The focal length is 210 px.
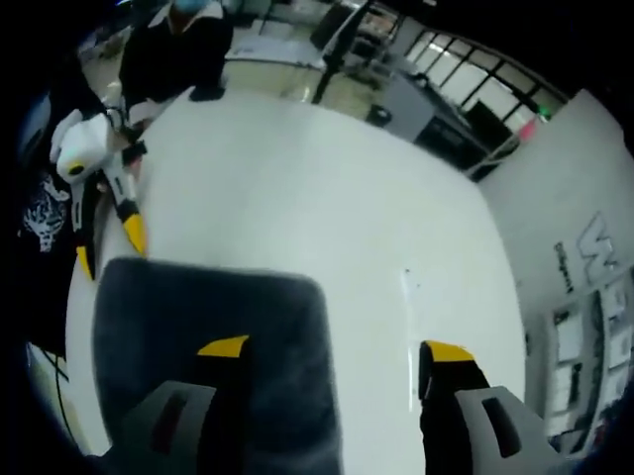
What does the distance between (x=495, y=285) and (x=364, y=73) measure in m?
3.698

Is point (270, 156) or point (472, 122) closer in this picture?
point (270, 156)

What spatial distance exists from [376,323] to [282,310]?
0.142 meters

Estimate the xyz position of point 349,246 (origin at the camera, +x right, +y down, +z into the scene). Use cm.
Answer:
(3.0, 0.0, 33.8)

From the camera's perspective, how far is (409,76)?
1.803 metres

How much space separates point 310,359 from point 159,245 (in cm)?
25.3

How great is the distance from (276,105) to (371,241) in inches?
17.03

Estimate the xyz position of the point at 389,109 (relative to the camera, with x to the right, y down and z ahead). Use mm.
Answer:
(716, -1663, 2071)

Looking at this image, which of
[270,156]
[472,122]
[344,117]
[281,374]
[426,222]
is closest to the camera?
[281,374]

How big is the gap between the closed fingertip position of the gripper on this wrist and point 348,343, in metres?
0.160

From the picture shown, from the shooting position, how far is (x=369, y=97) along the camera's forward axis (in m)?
2.670

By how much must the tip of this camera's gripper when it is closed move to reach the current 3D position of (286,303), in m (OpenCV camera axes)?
(-0.067, 0.017, 0.129)

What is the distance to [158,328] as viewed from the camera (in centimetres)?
17.4

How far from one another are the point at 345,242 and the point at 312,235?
0.055 meters

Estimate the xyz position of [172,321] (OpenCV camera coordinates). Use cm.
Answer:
(-18.8, 8.9, 18.7)

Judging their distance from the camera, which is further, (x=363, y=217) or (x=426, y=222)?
(x=426, y=222)

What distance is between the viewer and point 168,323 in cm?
18.3

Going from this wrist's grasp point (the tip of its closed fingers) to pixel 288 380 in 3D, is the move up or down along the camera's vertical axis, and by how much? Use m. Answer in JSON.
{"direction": "down", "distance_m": 0.105}

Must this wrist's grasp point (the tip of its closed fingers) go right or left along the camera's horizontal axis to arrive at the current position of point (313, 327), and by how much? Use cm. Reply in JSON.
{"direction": "left", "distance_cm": 3.3}

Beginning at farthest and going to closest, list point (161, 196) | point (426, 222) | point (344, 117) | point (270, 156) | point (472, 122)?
point (472, 122), point (344, 117), point (426, 222), point (270, 156), point (161, 196)

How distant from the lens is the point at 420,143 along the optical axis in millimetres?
1830

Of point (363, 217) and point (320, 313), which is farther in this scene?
point (363, 217)

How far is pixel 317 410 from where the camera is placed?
20.4 cm

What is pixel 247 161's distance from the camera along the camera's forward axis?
0.334 m

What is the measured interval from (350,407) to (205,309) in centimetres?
22.8

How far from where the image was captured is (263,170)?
339 millimetres

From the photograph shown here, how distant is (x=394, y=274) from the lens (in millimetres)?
350
